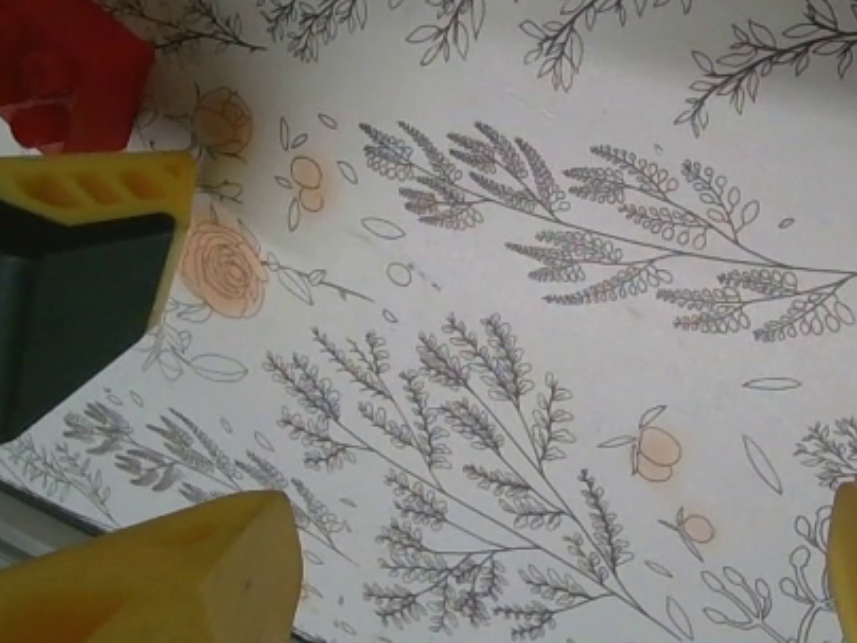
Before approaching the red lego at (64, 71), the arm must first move 4 in to the left and 1 in up.
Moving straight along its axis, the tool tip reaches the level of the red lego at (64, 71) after 4 in.
